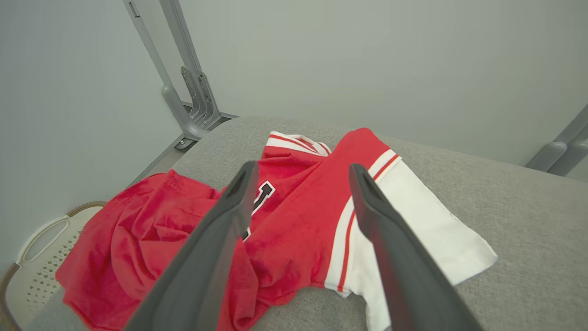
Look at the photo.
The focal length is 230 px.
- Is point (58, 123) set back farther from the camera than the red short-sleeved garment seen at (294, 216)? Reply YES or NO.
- YES
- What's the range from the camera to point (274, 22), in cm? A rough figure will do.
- 50 cm
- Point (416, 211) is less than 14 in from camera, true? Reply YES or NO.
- YES
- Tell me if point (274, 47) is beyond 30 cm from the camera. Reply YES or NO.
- YES
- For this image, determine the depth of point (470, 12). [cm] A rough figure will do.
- 36 cm
